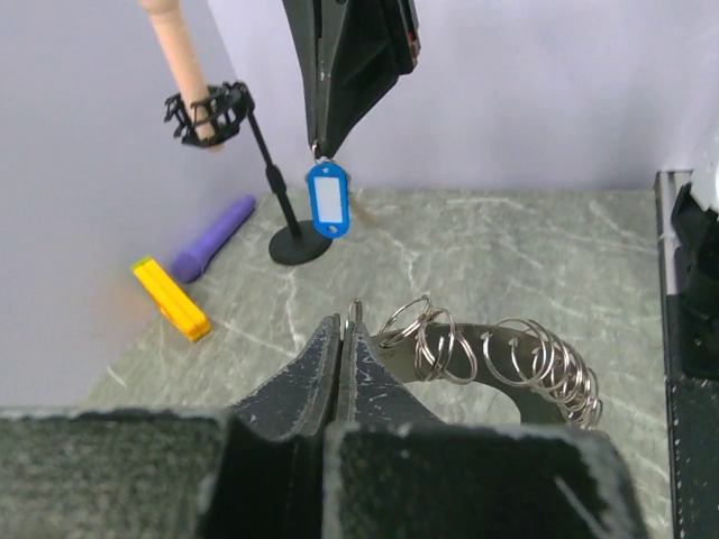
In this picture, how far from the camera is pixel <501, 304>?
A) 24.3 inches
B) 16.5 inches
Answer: A)
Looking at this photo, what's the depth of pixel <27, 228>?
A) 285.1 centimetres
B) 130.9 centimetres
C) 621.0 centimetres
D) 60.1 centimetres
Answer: D)
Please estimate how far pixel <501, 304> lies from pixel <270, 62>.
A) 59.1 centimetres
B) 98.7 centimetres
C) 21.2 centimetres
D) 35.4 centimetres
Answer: A)
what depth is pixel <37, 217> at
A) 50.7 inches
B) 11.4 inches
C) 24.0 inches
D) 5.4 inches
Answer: C)
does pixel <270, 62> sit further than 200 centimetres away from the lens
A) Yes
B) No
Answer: B)
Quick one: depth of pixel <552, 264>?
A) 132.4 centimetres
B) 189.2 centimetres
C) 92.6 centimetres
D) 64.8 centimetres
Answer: D)
